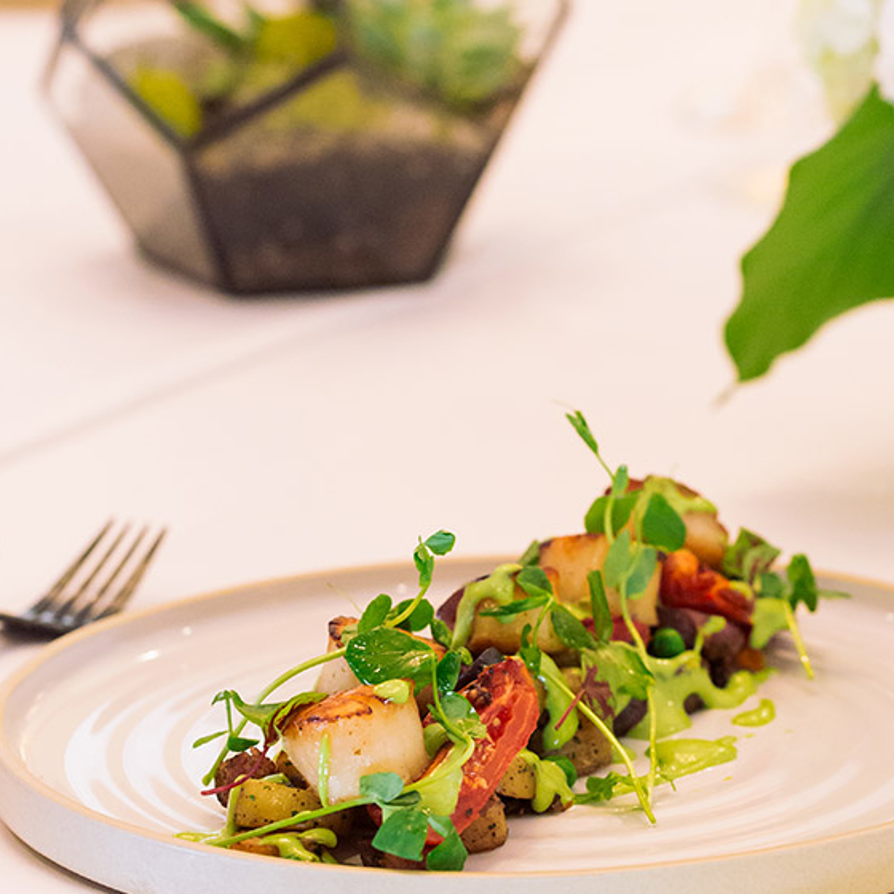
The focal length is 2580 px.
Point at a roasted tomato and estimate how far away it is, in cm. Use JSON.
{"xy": [503, 730], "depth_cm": 62.6}
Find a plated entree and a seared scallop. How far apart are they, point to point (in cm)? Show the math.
Plated entree: at (511, 687), depth: about 63.5 cm
Seared scallop: at (356, 739), depth: about 61.0 cm
Gap across the image: about 3.8 cm
Depth gap = 63.5 - 61.0 = 2.5 cm
Total distance = sqrt(gap across the image^2 + depth gap^2) = sqrt(3.8^2 + 2.5^2) = 4.5 cm
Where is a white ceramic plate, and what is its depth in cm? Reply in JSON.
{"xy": [751, 824], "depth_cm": 64.4}
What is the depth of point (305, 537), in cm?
93.0
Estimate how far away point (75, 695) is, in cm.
71.1
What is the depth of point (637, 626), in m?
0.714
